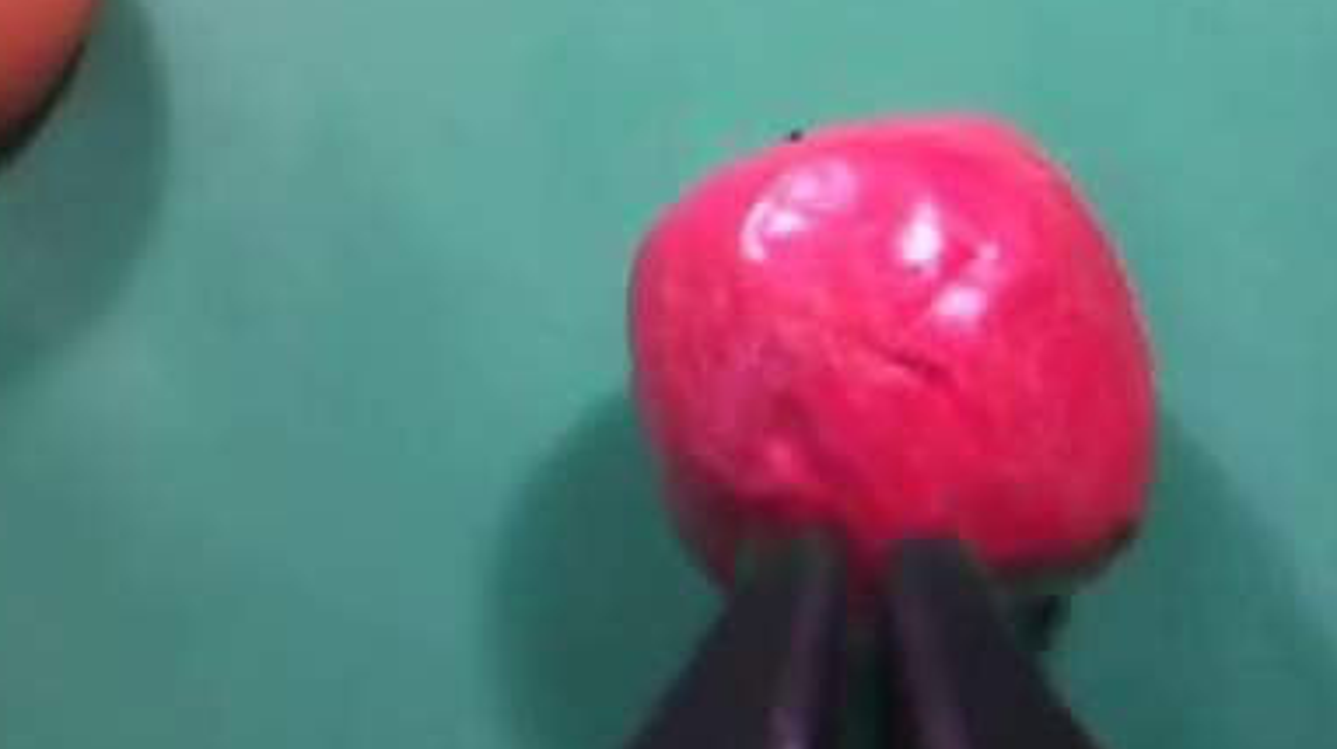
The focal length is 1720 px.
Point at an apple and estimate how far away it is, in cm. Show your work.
Position in the image: (890, 344)
Endpoints: (635, 355), (1149, 355)
Span in pixels = 1149 − 635 = 514 px
Actual span ≈ 7.1 cm
Depth = focal length × actual span / span in pixels = 1720 × 7.1 / 514 = 23.8 cm
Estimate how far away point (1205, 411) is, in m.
0.28
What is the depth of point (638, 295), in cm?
24.2
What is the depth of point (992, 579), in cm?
22.4
